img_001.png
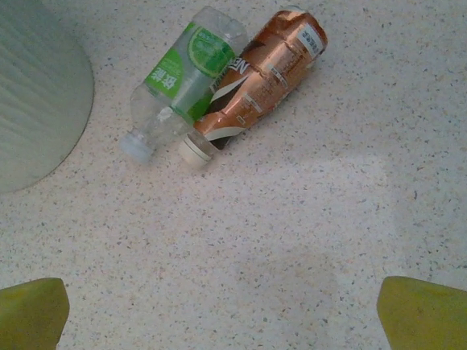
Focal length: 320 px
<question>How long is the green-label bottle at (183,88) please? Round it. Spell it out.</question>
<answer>Sixteen centimetres.</answer>
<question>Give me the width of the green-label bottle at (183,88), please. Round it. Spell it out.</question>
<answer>Six centimetres.</answer>
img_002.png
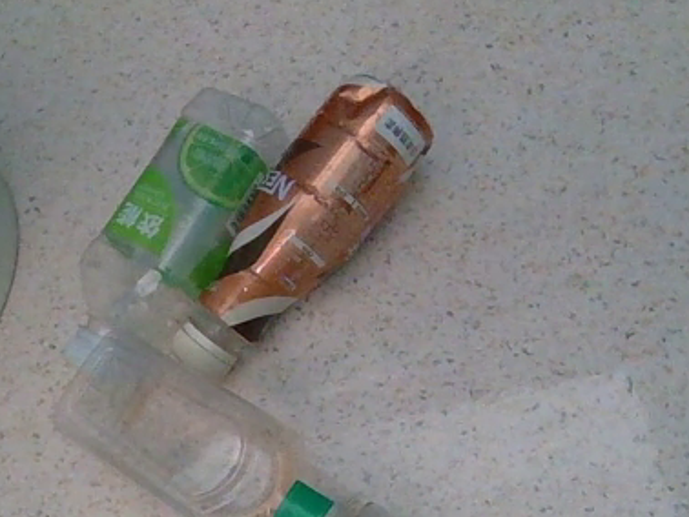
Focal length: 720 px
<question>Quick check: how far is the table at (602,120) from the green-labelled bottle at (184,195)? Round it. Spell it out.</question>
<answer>Twenty-two centimetres.</answer>
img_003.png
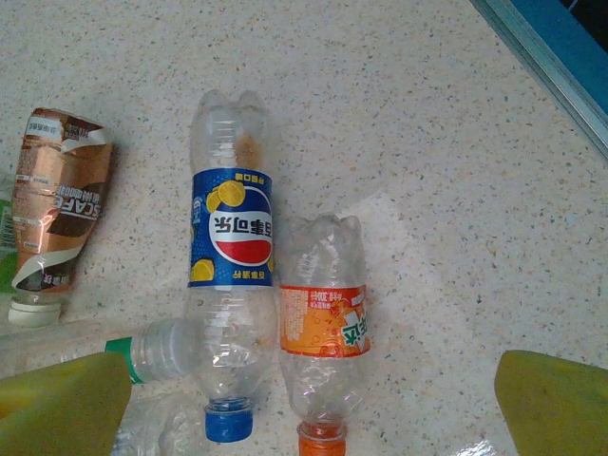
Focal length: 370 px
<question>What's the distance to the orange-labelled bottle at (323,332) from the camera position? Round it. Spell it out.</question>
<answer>Twenty-two centimetres.</answer>
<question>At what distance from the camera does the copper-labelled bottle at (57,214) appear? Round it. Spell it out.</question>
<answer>Twenty-seven centimetres.</answer>
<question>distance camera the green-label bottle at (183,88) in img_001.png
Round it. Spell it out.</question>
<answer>Twenty-eight centimetres.</answer>
